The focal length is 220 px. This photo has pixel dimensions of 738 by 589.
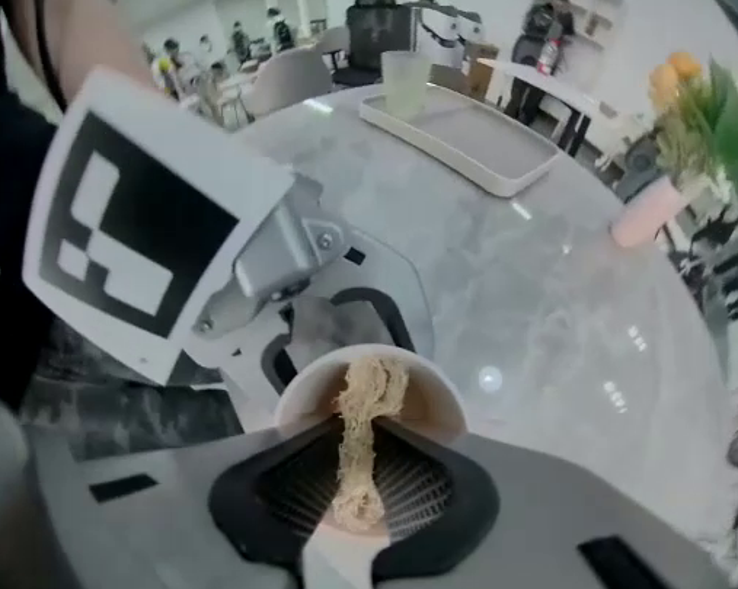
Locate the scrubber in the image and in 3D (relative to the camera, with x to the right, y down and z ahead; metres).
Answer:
(360, 434), at (-0.003, 0.057, 0.081)

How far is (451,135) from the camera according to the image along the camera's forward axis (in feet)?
0.996

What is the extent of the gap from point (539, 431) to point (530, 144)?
44.9cm

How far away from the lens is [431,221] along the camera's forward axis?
9.36 inches

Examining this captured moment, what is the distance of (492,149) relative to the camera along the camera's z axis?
0.293 metres

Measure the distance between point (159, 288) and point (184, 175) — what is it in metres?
0.042

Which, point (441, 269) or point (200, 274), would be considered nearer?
point (200, 274)

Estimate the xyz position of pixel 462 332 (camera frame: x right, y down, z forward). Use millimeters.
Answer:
(83, 33, 186)

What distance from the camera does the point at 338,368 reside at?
0.322ft

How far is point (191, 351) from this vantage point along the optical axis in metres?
0.106

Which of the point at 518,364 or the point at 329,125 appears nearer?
the point at 518,364

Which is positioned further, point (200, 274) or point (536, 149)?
point (536, 149)

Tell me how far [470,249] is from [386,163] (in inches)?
6.70

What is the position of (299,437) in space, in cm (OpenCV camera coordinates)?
(-2.2, 4.5, 6.0)

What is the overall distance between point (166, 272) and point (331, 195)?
0.754 feet

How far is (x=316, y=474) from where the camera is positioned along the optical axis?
6.0cm

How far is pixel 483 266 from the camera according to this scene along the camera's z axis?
21.3cm

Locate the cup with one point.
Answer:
(438, 400)

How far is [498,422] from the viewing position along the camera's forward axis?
0.153 meters
